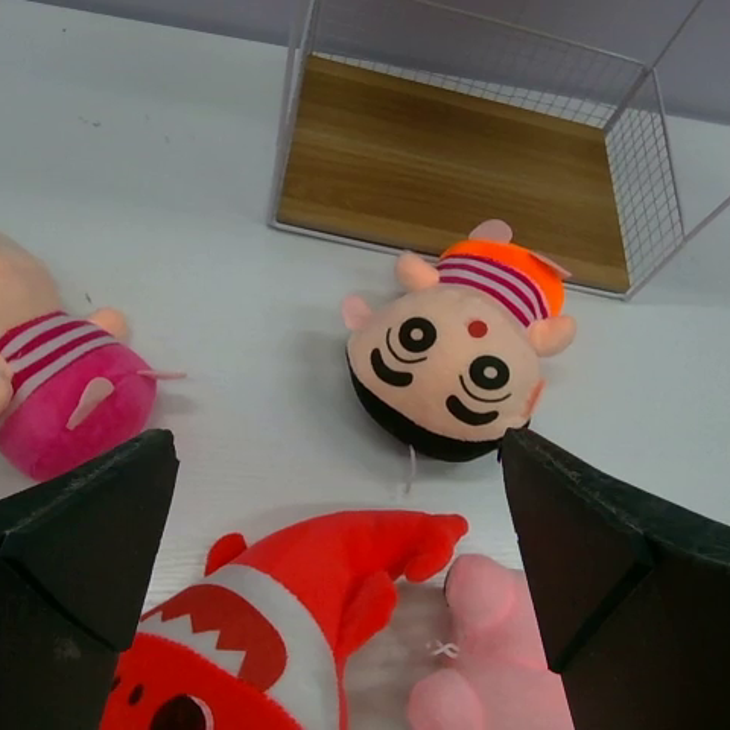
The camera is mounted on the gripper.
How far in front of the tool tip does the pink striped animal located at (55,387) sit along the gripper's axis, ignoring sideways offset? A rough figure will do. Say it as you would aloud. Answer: Ten centimetres
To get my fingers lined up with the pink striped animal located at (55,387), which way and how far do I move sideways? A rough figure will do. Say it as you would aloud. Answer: Fourteen centimetres to the left
